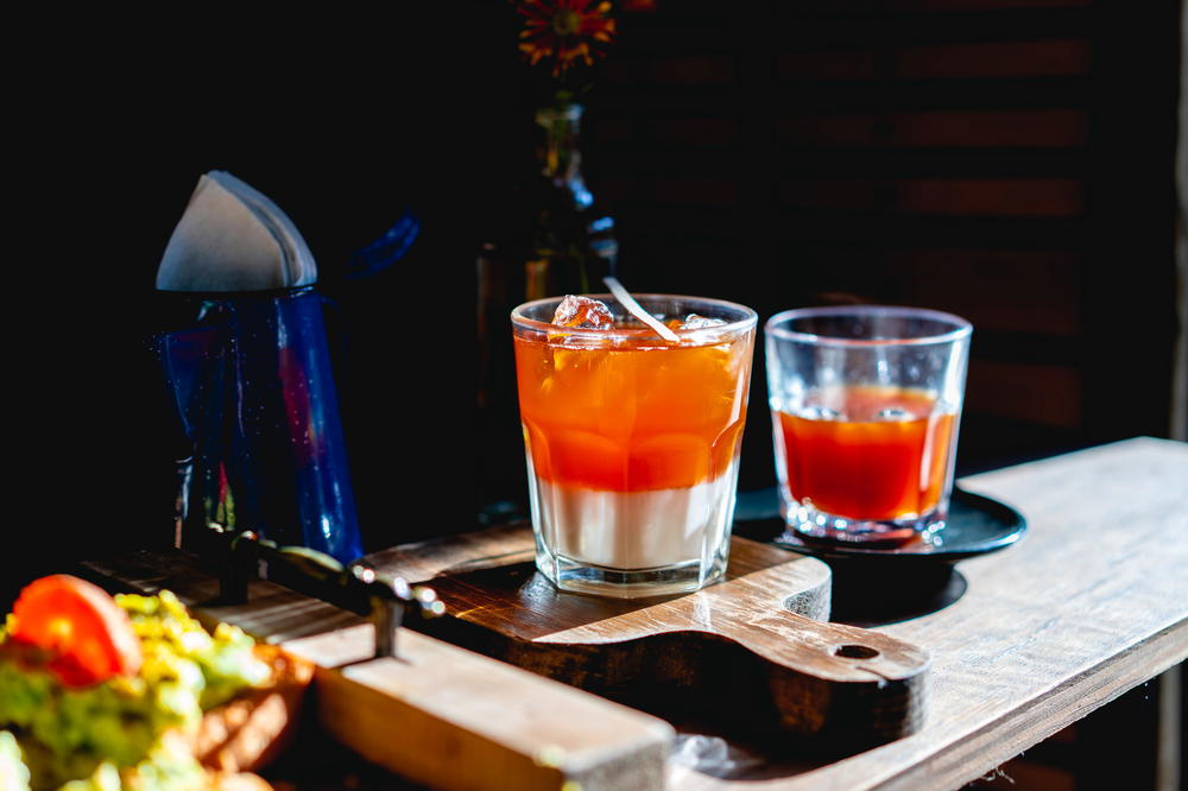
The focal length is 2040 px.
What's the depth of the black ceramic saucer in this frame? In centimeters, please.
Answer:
89.8 cm
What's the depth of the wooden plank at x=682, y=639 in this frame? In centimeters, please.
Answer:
76.1 cm
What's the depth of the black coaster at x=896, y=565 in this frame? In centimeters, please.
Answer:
86.3 cm
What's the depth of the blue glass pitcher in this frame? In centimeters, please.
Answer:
81.7 cm
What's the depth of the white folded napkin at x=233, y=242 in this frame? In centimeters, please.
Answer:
81.3 cm
